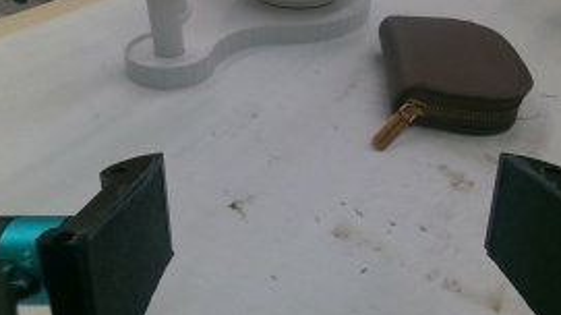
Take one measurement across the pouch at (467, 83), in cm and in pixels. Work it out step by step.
Real size ≈ 8.4 cm
Edge pixels: (388, 83), (530, 83)
Size in pixels = 530 - 388 = 142 px
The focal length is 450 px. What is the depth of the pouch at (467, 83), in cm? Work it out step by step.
Distance from the camera = focal length × real size / size in pixels = 450 × 8.4 / 142 = 26.6 cm
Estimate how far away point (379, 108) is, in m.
0.286
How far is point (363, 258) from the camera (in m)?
0.195
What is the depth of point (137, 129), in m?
0.256
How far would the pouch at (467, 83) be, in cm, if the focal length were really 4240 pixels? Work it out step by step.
Distance from the camera = focal length × real size / size in pixels = 4240 × 8.4 / 142 = 250.8 cm
